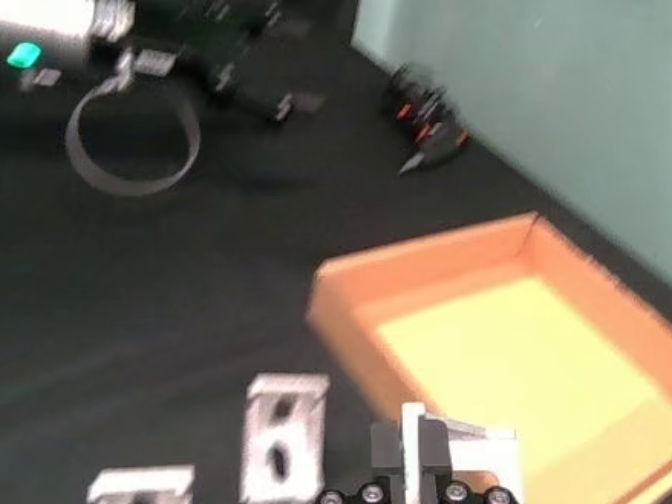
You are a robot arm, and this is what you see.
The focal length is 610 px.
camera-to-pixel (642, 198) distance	804 millimetres
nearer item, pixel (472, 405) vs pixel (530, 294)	pixel (472, 405)
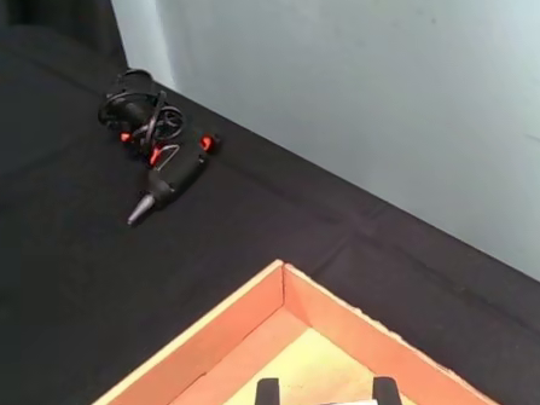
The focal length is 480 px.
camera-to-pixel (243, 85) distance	890 millimetres
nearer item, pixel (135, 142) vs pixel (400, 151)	pixel (135, 142)
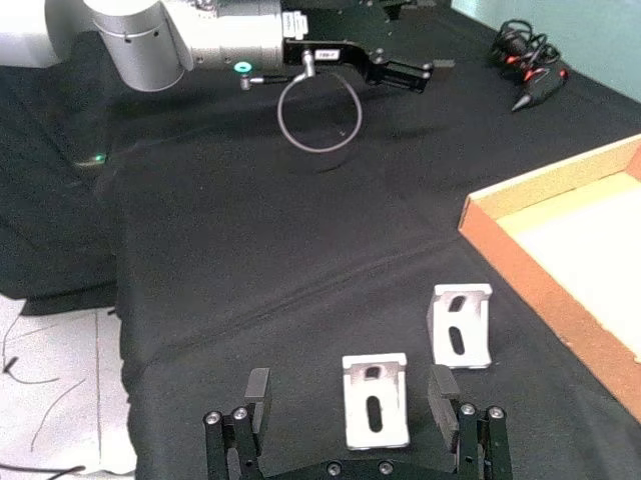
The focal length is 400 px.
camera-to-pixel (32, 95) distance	726 millimetres
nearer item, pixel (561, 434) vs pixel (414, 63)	pixel (561, 434)
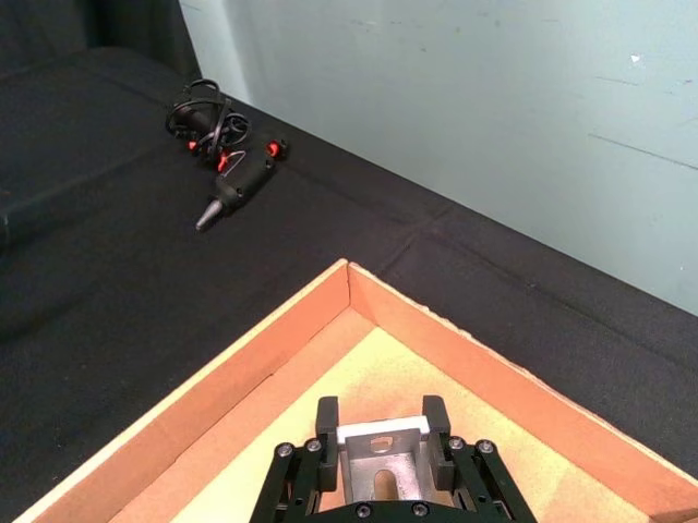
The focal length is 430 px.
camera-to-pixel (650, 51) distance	421 millimetres
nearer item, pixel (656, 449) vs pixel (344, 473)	pixel (344, 473)
